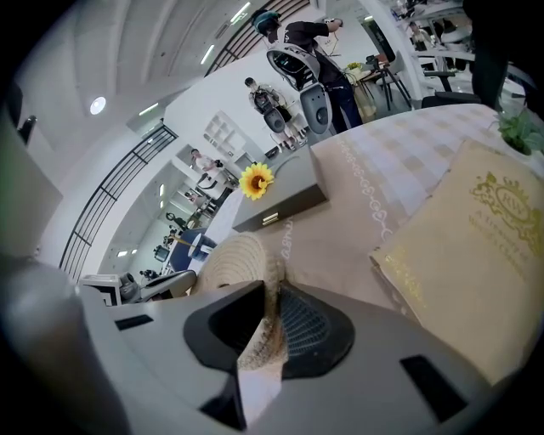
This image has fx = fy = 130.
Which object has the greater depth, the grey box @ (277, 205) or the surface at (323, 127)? Probably the surface at (323, 127).
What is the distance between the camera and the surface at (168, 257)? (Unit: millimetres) 1706mm or so.
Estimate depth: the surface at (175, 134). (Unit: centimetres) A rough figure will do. Depth: 333cm.
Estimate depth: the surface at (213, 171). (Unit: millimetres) Roughly 3334mm from the viewpoint.
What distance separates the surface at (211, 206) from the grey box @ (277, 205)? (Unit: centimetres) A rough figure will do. Roughly 434cm.
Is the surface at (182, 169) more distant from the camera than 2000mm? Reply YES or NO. YES.
